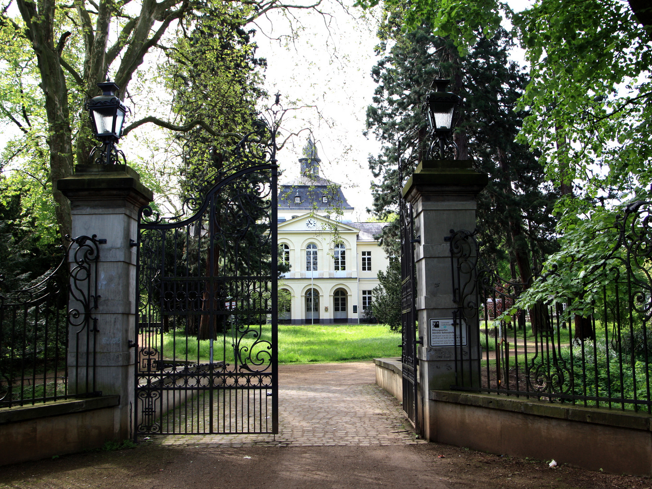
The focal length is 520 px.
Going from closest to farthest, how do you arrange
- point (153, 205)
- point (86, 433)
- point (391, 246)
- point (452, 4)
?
point (86, 433) → point (452, 4) → point (391, 246) → point (153, 205)

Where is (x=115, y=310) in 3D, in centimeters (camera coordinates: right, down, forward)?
(-235, 74, 583)

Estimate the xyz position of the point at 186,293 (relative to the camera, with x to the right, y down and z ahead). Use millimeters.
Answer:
(-1664, 587, 6193)

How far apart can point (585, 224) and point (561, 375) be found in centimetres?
191

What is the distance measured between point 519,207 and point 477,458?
1213cm

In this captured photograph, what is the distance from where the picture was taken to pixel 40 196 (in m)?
18.4

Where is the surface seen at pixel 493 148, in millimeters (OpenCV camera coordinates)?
(5335, -3050, 16290)

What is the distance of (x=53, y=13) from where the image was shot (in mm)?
10045

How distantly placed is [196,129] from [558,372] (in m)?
11.5

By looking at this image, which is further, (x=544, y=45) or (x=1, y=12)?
(x=1, y=12)

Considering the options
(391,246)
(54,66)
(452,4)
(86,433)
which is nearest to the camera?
(86,433)

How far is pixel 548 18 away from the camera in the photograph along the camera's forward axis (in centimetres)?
694

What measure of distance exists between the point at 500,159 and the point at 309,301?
119ft

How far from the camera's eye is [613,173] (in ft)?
26.4

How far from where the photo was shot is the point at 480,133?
53.6ft

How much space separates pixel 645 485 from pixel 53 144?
10.7 meters

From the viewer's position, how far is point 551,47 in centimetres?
703

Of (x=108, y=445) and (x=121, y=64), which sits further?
(x=121, y=64)

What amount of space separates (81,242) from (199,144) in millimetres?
8004

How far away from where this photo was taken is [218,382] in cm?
1131

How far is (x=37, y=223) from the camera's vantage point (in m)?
18.7

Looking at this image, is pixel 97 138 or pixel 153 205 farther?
pixel 153 205

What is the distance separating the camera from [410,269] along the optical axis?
6.38 m
